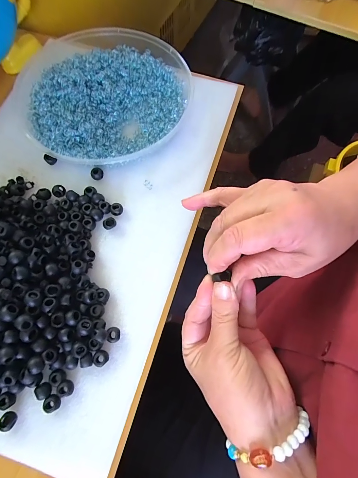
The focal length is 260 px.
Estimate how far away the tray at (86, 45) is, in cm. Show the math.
Endpoints: (20, 85), (193, 85)
Physical span ≈ 24.5 cm
Span in the image = 193 - 20 = 173 px
Depth = focal length · physical span / span in the image = 260 · 24.5 / 173 = 36.8 cm
